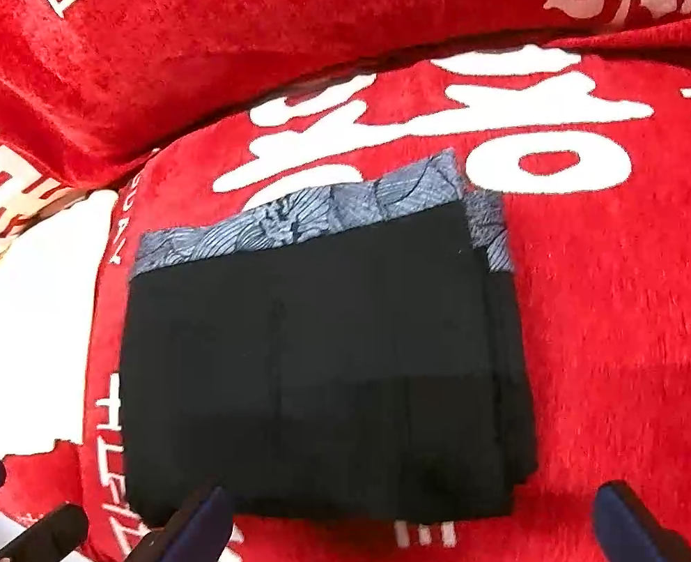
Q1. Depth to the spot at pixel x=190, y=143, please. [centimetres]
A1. 44.6 centimetres

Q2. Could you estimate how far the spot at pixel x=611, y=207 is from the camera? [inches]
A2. 9.9 inches

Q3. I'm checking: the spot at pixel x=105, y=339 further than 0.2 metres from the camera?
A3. yes

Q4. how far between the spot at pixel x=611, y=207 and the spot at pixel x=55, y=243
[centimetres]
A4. 66.3 centimetres

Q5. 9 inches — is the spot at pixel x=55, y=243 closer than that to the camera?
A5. no

